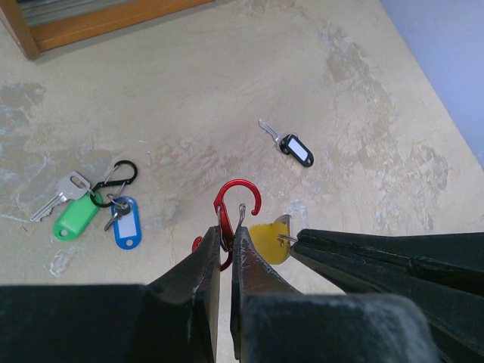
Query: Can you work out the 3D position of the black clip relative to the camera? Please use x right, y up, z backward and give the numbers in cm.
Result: (-11.3, 0.2, -27.2)
